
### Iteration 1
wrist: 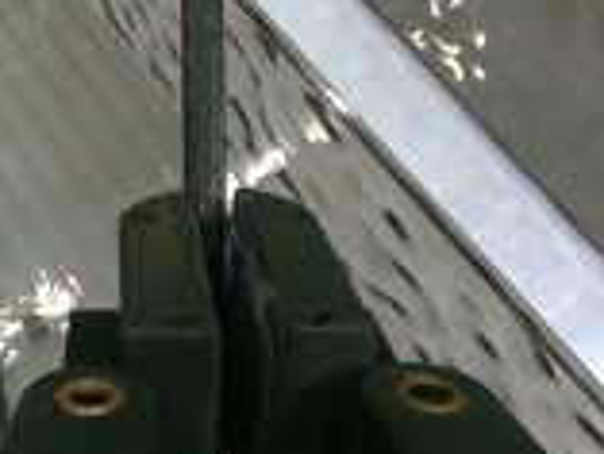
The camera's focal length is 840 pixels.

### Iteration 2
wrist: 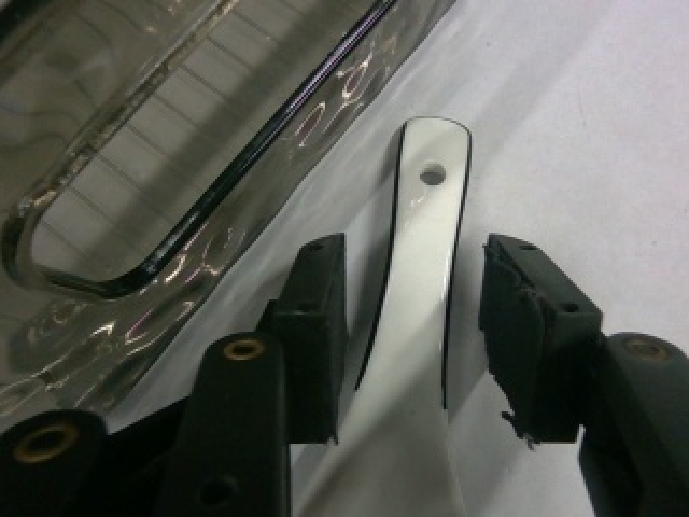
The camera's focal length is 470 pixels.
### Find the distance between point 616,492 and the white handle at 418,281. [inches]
2.0 inches

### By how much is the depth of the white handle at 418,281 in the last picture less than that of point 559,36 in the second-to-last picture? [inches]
5.1 inches

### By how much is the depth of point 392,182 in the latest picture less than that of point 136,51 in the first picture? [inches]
5.8 inches

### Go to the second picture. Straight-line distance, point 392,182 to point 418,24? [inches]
1.5 inches

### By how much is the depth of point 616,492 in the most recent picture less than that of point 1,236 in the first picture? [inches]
7.0 inches

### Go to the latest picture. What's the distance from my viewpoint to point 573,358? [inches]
2.7 inches

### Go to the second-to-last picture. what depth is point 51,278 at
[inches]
9.2 inches

